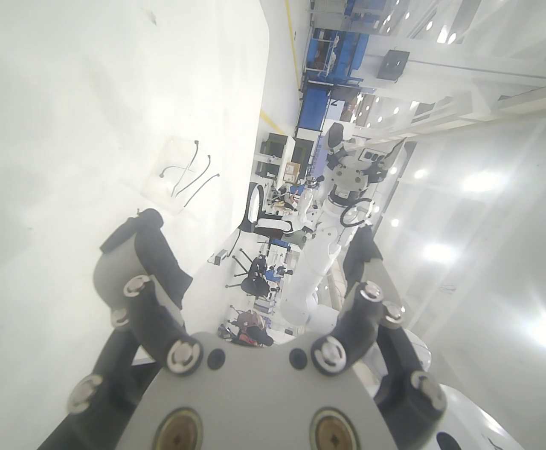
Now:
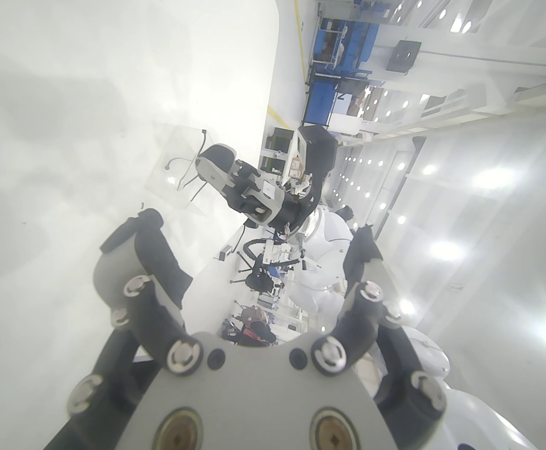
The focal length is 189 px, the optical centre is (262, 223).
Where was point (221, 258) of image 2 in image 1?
[216, 262]
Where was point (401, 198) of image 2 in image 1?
[394, 201]
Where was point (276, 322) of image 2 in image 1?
[272, 327]
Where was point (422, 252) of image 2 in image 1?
[416, 254]
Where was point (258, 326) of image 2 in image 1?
[255, 331]
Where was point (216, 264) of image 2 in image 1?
[212, 269]
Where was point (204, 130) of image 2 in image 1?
[196, 141]
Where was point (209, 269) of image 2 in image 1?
[204, 274]
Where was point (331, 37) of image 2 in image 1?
[323, 46]
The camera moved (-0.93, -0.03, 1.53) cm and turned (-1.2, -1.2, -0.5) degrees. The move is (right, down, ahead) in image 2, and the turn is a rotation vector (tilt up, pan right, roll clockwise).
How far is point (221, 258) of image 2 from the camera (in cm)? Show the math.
Same point in image 1: (216, 262)
Lens distortion: small
Without the rotation = (216, 262) rotated by (1.2, 1.2, 0.5) degrees = (220, 257)
Shift in x = 220 - 221 = -1 px, too small to triangulate
Depth ≈ 253.8 cm
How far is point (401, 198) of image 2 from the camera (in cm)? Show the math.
Same point in image 1: (394, 201)
Lens distortion: small
Without the rotation = (394, 201) rotated by (1.2, 1.2, 0.5) degrees = (401, 198)
Shift in x = 401 - 401 = 0 px, too small to triangulate
Depth ≈ 494.0 cm
